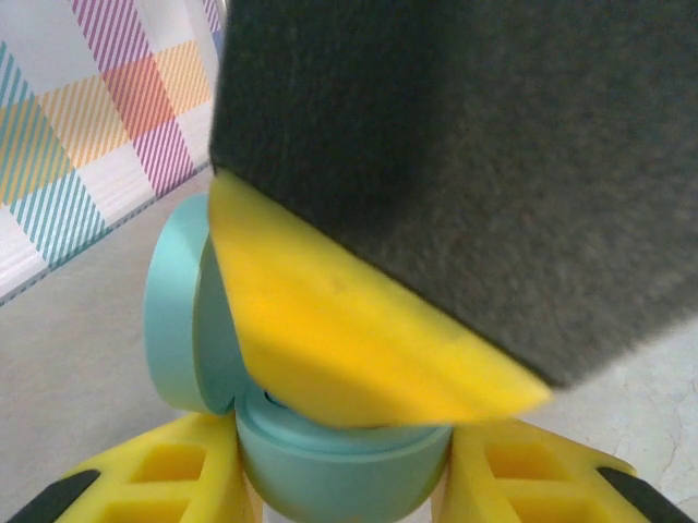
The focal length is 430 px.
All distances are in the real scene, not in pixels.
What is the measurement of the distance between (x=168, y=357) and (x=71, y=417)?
0.338 metres

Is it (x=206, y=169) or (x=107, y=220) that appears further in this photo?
(x=206, y=169)

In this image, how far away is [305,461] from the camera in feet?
0.198

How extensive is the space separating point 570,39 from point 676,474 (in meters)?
0.313

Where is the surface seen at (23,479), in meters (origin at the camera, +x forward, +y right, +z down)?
(0.289, -0.217, 0.148)

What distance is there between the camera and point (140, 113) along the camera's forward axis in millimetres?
584

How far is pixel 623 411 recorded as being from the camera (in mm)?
279

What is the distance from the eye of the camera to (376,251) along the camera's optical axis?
34 millimetres

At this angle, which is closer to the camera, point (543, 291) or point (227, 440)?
point (543, 291)

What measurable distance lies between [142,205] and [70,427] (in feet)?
1.204

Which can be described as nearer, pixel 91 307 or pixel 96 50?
pixel 91 307

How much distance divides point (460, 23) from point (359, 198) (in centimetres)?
1.4

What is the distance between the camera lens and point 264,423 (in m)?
0.066

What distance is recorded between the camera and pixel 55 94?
481 mm

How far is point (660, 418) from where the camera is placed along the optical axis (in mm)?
272

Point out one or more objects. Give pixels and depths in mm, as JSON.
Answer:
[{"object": "teal charging case", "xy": [339, 491], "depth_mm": 61}]

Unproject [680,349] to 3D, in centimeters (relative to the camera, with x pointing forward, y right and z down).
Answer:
(31.1, 24.7, 6.3)

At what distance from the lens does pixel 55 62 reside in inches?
18.74
